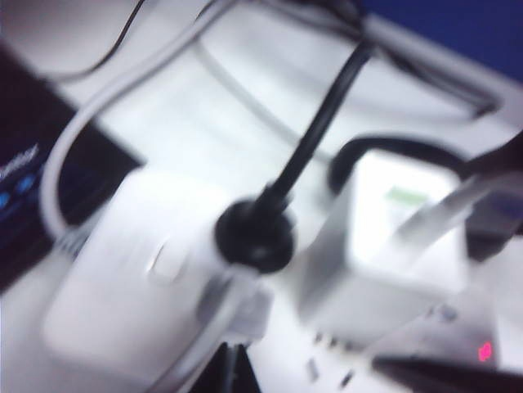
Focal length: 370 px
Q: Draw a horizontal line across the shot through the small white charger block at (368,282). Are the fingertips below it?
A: yes
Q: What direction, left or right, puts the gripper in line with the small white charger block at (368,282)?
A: right
